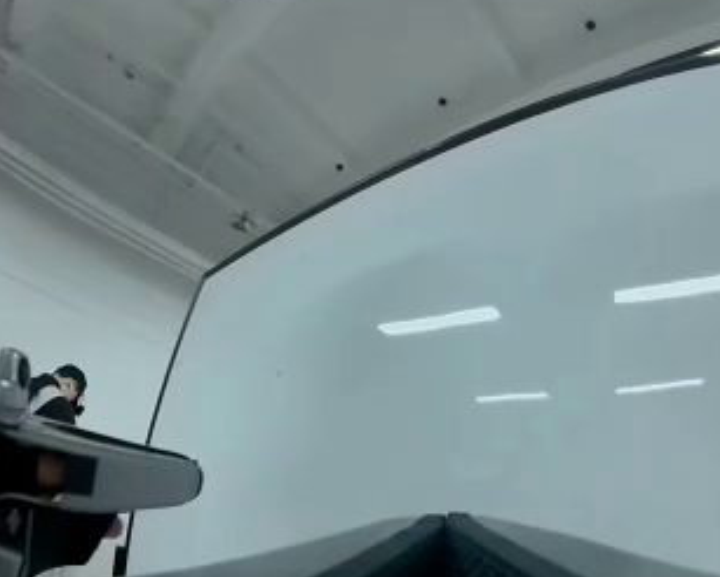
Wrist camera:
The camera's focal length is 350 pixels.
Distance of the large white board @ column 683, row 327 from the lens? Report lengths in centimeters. approximately 14.5 centimetres
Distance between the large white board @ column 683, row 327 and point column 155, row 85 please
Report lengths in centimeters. approximately 340.6 centimetres
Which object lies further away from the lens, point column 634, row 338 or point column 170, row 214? point column 170, row 214
